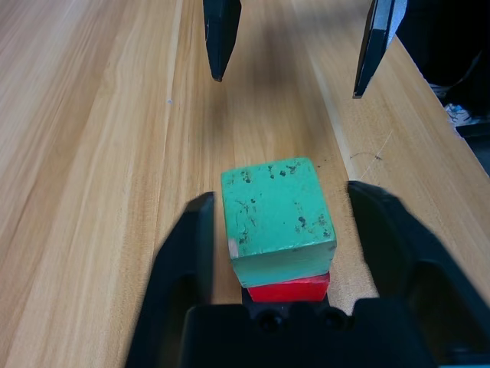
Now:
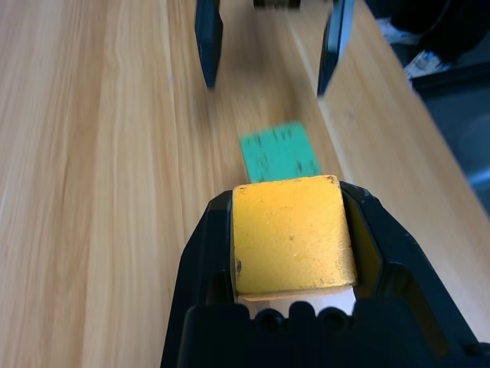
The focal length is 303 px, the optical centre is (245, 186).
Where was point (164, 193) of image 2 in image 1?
[136, 235]
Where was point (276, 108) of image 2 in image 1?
[285, 142]
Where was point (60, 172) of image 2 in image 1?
[21, 196]
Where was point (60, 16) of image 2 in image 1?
[70, 35]
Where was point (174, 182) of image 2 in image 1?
[149, 222]
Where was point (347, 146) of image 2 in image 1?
hidden
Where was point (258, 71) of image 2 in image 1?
[268, 100]
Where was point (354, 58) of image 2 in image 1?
[383, 93]
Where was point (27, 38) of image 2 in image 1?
[30, 54]
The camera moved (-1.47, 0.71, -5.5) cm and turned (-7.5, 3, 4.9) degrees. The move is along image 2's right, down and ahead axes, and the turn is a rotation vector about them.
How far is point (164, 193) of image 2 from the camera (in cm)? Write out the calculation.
Match in image 1: (136, 235)
Lens distortion: small
Without the rotation = (136, 235) rotated by (7.5, -3, -4.9) degrees = (122, 205)
Disparity in x = 122 - 164 = -42 px
Pixels from centre = 122 - 245 = -123 px
Depth = (focal length × move right - pixels from centre × move ahead) / disparity = (303 × (-1.47) - (-123) × (-5.5)) / (-42) = (-445.41 - 676.5) / (-42) = -1121.91 / (-42) = 26.7 cm
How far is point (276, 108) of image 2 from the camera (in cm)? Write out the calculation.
Match in image 1: (285, 142)
Lens distortion: small
Without the rotation = (285, 142) rotated by (7.5, -3, -4.9) degrees = (264, 98)
Disparity in x = 264 - 276 = -12 px
Pixels from centre = 264 - 245 = 19 px
Depth = (focal length × move right - pixels from centre × move ahead) / disparity = (303 × (-1.47) - 19 × (-5.5)) / (-12) = (-445.41 - (-104.5)) / (-12) = -340.91 / (-12) = 28.4 cm
